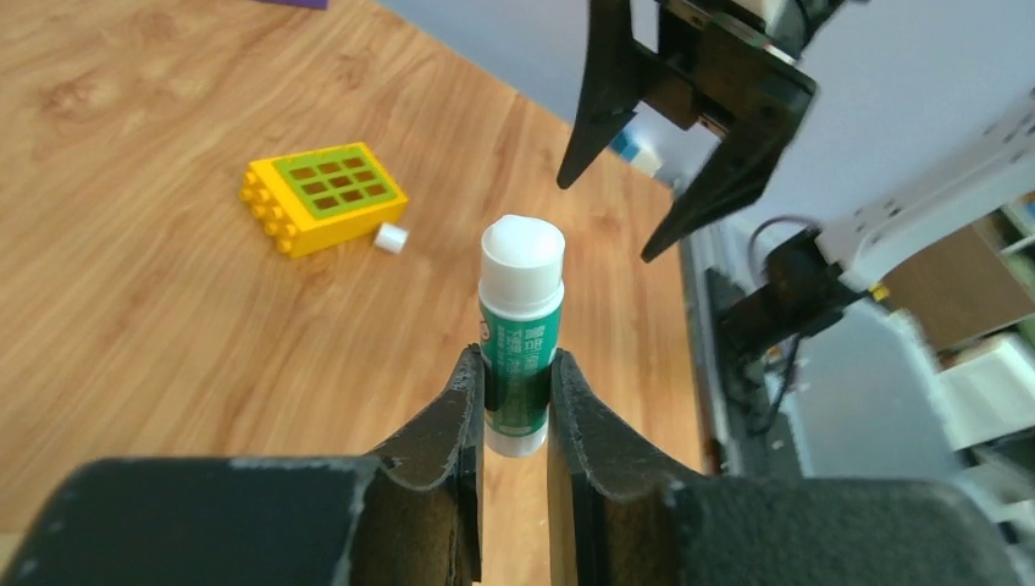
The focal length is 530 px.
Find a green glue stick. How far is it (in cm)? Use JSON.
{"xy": [522, 241], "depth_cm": 10.9}
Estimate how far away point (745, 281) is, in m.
0.719
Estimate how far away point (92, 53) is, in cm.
37.2
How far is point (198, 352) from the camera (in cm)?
30.0
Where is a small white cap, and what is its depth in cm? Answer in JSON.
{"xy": [389, 241], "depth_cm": 40.5}
